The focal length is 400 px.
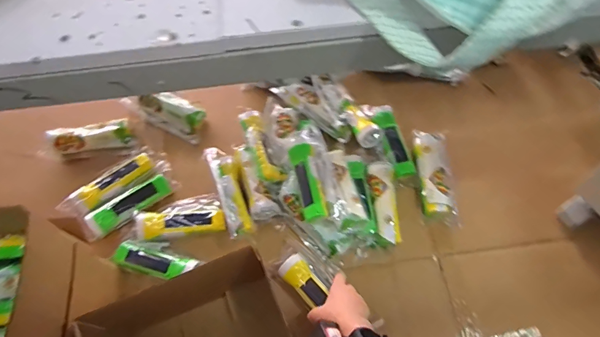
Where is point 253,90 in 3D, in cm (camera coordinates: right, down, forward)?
(-11.2, -18.8, 95.9)

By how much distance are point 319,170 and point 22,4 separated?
0.524 metres

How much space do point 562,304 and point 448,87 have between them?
1.689 ft

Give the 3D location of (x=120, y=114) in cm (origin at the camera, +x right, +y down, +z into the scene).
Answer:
(-41.9, -12.7, 92.1)

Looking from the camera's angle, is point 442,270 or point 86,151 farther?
point 86,151

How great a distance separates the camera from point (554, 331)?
721 mm

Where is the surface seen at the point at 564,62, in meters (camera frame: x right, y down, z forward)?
(0.646, -0.259, 0.966)

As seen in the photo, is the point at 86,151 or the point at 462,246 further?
the point at 86,151

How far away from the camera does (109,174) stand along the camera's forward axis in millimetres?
825

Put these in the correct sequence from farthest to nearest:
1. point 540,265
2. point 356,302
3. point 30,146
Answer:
point 30,146 → point 540,265 → point 356,302

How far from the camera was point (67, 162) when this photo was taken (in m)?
0.878

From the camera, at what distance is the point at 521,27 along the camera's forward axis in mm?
307

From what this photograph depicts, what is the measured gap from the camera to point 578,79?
0.936m

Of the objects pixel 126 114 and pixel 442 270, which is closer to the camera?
pixel 442 270

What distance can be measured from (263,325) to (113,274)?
273 millimetres

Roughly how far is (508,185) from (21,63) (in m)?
0.837

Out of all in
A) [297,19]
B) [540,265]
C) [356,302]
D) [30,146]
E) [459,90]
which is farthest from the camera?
[459,90]

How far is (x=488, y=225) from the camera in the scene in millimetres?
795

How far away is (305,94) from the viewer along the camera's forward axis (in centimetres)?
89.7

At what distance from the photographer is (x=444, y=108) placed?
0.932 meters

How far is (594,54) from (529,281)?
626mm

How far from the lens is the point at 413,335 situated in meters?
0.704

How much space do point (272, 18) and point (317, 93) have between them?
0.547 metres
